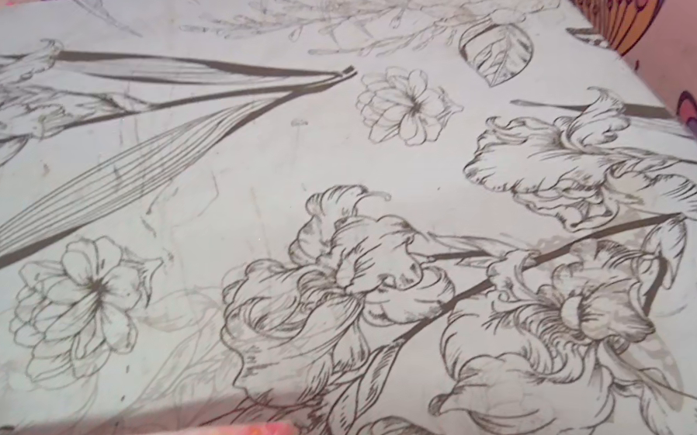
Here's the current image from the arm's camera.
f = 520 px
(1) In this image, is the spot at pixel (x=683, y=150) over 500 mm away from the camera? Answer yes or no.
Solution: No.
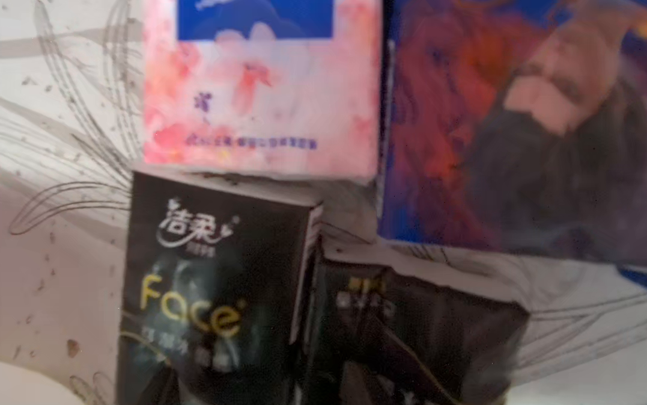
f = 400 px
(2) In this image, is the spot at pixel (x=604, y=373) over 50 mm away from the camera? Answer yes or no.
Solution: Yes.
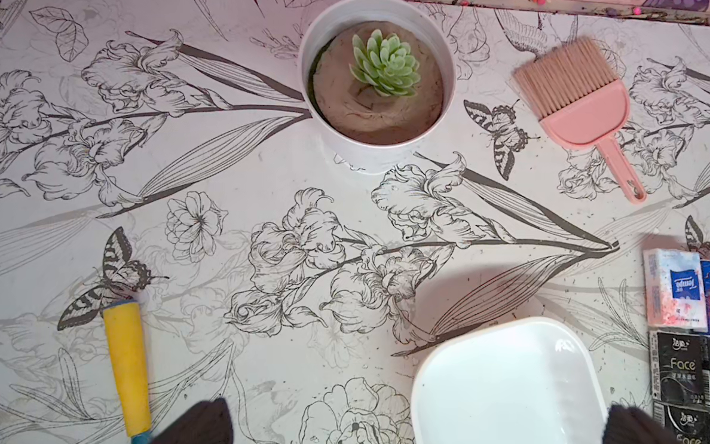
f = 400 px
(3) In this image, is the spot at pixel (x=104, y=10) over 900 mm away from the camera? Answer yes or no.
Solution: No.
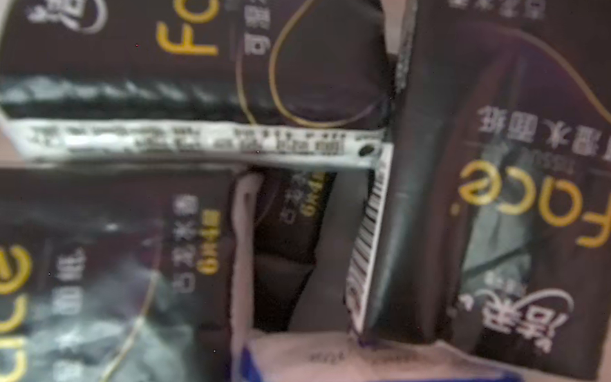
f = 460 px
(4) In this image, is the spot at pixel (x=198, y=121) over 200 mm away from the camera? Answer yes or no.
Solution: No.
